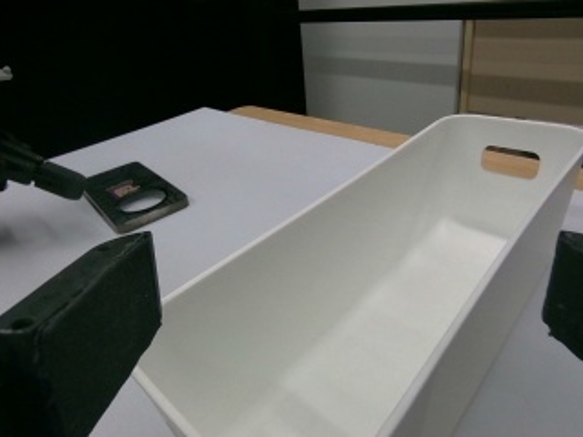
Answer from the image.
> Which is closer: the spot at x=525, y=304, the spot at x=297, y=181?
The spot at x=525, y=304.
> What depth would a depth sensor at the camera report for the spot at x=456, y=77?
145.2 centimeters.
> What's the camera depth reading for the spot at x=283, y=19?
143.4 centimeters.
> In this picture, how far from the camera is the spot at x=115, y=126?
113.3 centimeters.
